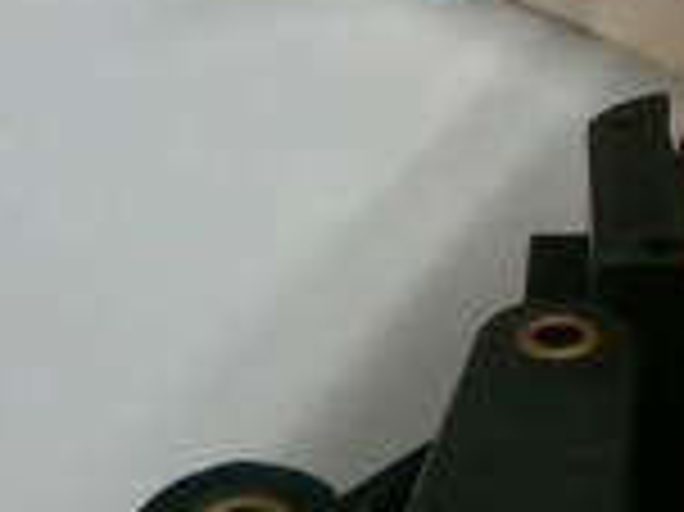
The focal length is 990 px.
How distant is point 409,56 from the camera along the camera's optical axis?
1.348ft

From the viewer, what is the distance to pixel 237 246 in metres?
0.344

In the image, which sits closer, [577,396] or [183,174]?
[577,396]

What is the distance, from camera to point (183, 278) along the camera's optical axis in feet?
1.098

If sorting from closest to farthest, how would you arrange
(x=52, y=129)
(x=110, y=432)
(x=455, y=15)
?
(x=110, y=432)
(x=52, y=129)
(x=455, y=15)

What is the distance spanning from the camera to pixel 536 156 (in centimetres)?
37.0

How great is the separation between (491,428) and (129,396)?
253 mm

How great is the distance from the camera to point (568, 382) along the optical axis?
68mm

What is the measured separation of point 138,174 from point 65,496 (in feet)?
0.395

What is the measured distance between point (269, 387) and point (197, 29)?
18.0 centimetres

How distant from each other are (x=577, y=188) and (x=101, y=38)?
7.86 inches

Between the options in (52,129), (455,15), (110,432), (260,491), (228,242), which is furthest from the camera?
(455,15)

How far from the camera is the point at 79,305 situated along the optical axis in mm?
329

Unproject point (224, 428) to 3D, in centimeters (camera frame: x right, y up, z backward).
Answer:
(-3.1, -4.8, -29.9)

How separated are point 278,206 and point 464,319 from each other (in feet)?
0.259

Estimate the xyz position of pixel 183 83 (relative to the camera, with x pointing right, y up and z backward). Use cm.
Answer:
(-5.9, 6.7, -40.0)

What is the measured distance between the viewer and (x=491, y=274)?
0.332 meters

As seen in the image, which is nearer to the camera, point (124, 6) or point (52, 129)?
point (52, 129)

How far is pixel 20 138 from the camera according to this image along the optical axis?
0.380 metres

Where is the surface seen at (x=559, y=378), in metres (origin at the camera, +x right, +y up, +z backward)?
(0.015, -0.009, -0.068)

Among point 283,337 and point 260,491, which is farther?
point 283,337

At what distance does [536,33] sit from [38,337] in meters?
0.229

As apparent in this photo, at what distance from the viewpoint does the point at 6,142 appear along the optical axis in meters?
0.379
